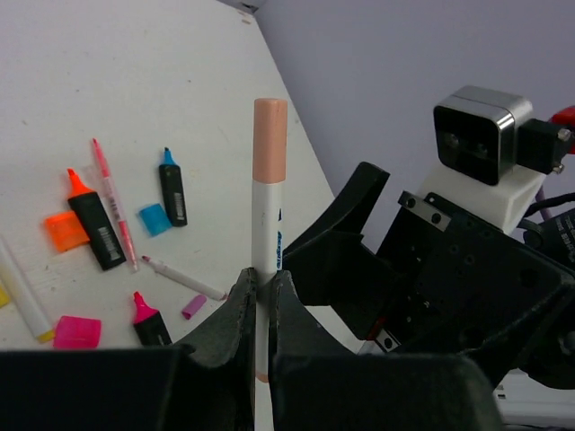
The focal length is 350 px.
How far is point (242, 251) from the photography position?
1.575 feet

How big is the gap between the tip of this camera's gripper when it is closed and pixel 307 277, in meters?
0.07

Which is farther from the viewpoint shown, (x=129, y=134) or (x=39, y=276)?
(x=129, y=134)

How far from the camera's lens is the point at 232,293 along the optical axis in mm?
112

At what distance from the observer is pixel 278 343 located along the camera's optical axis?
0.07m

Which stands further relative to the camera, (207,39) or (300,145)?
(300,145)

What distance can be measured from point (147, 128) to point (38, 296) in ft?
0.74

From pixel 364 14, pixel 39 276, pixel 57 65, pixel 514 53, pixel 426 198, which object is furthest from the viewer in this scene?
pixel 364 14

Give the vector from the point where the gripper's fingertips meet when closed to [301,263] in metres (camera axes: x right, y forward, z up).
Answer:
(0.013, 0.061, -0.003)

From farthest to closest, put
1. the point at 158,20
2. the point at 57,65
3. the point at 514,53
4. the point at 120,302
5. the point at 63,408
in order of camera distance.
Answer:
the point at 514,53 > the point at 158,20 > the point at 57,65 > the point at 120,302 > the point at 63,408

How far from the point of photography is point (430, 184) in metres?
0.20

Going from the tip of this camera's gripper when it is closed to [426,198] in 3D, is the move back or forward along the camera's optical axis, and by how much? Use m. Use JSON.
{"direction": "forward", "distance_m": 0.055}

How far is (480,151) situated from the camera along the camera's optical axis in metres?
0.17

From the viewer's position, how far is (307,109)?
2.620ft

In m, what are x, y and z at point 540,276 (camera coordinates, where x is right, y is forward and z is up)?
(0.100, 0.140, -0.023)

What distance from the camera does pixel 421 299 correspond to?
195mm

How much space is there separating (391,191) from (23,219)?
2.053 ft

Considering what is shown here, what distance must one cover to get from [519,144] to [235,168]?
41.9cm

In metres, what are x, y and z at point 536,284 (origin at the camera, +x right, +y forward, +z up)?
(0.099, 0.141, -0.027)

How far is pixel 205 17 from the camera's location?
1.990 feet

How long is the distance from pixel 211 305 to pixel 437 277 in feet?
0.97

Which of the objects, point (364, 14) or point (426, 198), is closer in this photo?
point (426, 198)

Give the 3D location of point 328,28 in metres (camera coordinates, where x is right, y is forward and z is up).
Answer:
(0.075, 0.737, 0.403)

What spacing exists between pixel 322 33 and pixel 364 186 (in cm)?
65.2

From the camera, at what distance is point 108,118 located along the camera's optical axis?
1.268ft

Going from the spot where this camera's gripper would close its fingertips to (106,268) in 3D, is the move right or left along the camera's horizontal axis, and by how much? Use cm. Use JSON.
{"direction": "left", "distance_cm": 16.5}

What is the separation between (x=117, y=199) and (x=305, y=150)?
0.44m
